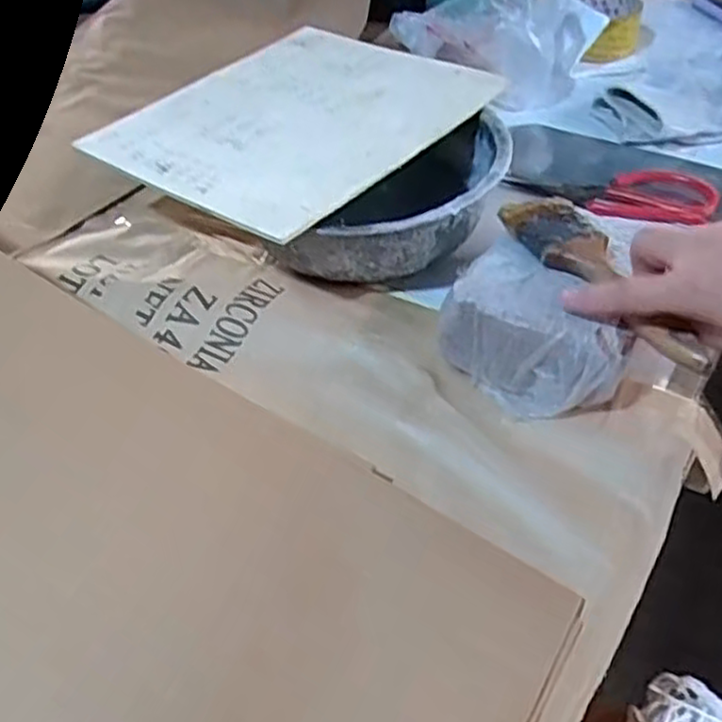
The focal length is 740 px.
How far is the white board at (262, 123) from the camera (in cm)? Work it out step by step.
Edge pixels: (75, 148), (504, 82)
True size across the line of sight ≈ 35.6 cm
Size in the image = √((504 - 75)² + (148 - 82)²) = 434 px
Depth = focal length · true size / size in the image = 740 · 35.6 / 434 = 60.7 cm
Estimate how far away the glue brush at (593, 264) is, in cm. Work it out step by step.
Edge pixels: (523, 201), (707, 371)
True size across the line of sight ≈ 15.3 cm
Size in the image = √((707 - 523)² + (371 - 201)²) = 251 px
Depth = focal length · true size / size in the image = 740 · 15.3 / 251 = 45.1 cm
